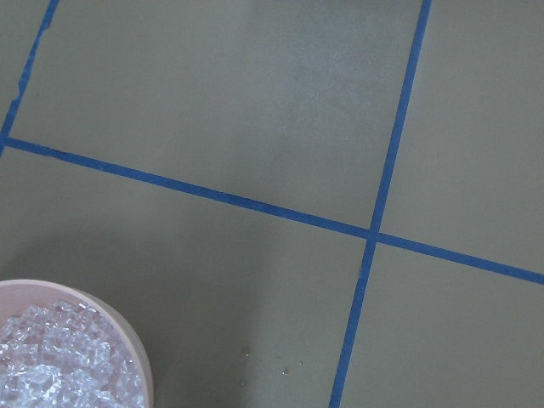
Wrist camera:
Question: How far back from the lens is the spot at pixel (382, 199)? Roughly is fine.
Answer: The spot at pixel (382, 199) sits about 41 cm away.

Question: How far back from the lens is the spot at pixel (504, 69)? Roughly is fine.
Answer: The spot at pixel (504, 69) sits about 43 cm away.

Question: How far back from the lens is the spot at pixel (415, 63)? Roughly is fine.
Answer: The spot at pixel (415, 63) sits about 43 cm away.

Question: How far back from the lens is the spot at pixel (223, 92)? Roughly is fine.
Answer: The spot at pixel (223, 92) sits about 43 cm away.

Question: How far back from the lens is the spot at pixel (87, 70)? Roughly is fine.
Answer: The spot at pixel (87, 70) sits about 43 cm away.

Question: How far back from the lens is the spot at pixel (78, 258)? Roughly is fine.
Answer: The spot at pixel (78, 258) sits about 40 cm away.

